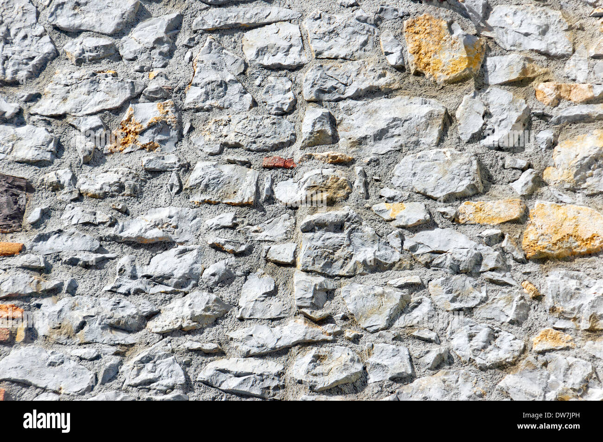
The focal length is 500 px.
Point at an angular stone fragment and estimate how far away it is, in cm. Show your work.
Location: (85, 93)
Edges: (32, 106), (143, 85)
Size in the image = sqrt((143 - 32)**2 + (106 - 85)**2) = 113 px
True size ~ 35.0 cm
Depth = focal length * true size / size in the image = 500 * 35.0 / 113 = 154.9 cm
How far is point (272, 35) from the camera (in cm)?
155.0
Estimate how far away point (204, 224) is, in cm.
145.0
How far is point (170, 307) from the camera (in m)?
1.40
